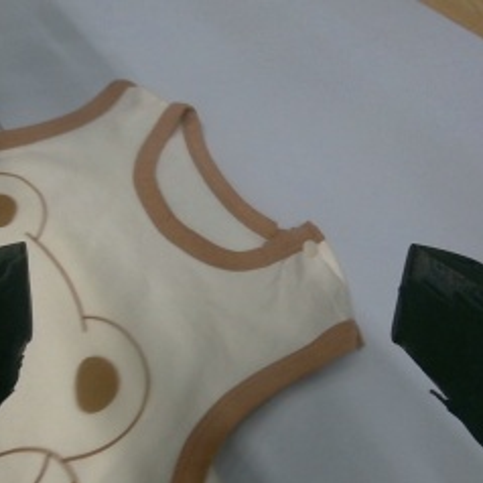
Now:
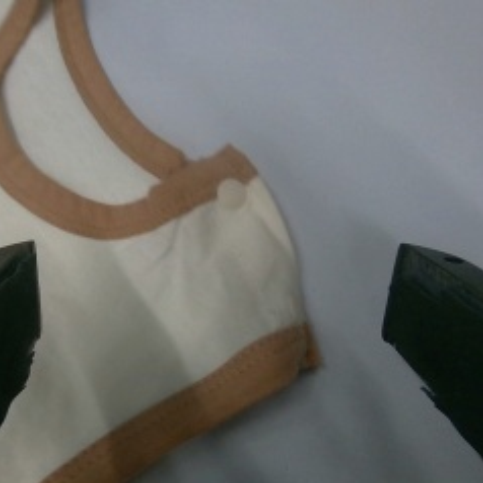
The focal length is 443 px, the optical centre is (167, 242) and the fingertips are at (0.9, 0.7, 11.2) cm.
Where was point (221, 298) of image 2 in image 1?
[310, 305]
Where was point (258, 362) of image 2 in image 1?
[331, 340]
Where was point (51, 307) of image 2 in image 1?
[206, 308]
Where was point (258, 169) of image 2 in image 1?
[324, 235]
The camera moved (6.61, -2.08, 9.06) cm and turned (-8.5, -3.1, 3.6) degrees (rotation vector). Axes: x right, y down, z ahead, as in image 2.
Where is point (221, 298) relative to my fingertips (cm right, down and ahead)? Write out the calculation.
Same point in image 1: (310, 305)
Lens distortion: small
Corrected for the turn = (310, 305) rotated by (8.5, 3.1, -3.6) degrees = (337, 230)
Shift in x = 337 - 221 = 116 px
Pixels from centre = 337 - 167 = 170 px
Depth = (focal length · move right - pixels from centre · move ahead) / shift = (443 · 6.61 - 170 · 9.06) / 116 = (2928.23 - 1540.2) / 116 = 1388.03 / 116 = 12.0 cm
Right of the camera = (x - centre x) · depth / focal length = (221 - 167) · 12.0 / 443 = 1.5 cm
Down from the camera = (y - centre y) · depth / focal length = (298 - 242) · 12.0 / 443 = 1.5 cm
Offset = (right, down, depth) - fingertips = (1.5, 1.5, 12.0) - (0.9, 0.7, 11.2) = (0.6, 0.8, 0.8) cm
Between the fingers? maybe
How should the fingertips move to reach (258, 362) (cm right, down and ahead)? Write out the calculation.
Same point in image 1: (331, 340)
Lens distortion: small
Corrected for the turn = (331, 340) rotated by (8.5, 3.1, -3.6) degrees = (359, 263)
Shift in x = 359 - 258 = 101 px
Pixels from centre = 359 - 167 = 192 px
Depth = (focal length · move right - pixels from centre · move ahead) / shift = (443 · 6.61 - 192 · 9.06) / 101 = (2928.23 - 1739.52) / 101 = 1188.71 / 101 = 11.8 cm
Right of the camera = (x - centre x) · depth / focal length = (258 - 167) · 11.8 / 443 = 2.4 cm
Down from the camera = (y - centre y) · depth / focal length = (362 - 242) · 11.8 / 443 = 3.2 cm
Offset = (right, down, depth) - fingertips = (2.4, 3.2, 11.8) - (0.9, 0.7, 11.2) = (1.5, 2.5, 0.6) cm
Between the fingers? no
